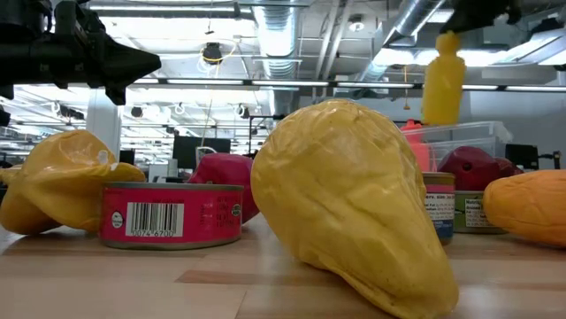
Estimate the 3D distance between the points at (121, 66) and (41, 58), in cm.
9.7
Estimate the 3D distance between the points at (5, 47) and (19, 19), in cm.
4.2
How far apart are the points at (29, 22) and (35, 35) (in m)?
0.03
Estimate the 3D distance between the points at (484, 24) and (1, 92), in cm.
78.1
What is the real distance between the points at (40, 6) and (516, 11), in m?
0.78
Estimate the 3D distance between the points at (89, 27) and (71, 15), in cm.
9.7
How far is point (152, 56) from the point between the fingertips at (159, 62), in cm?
1.4
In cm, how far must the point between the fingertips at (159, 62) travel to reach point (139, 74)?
3.6
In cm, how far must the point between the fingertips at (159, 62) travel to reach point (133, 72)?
4.2
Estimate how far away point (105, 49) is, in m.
0.40
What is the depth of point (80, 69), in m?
0.39
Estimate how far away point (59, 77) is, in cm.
40.0
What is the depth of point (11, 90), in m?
0.41
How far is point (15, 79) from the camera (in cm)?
39.1
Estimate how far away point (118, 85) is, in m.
0.44
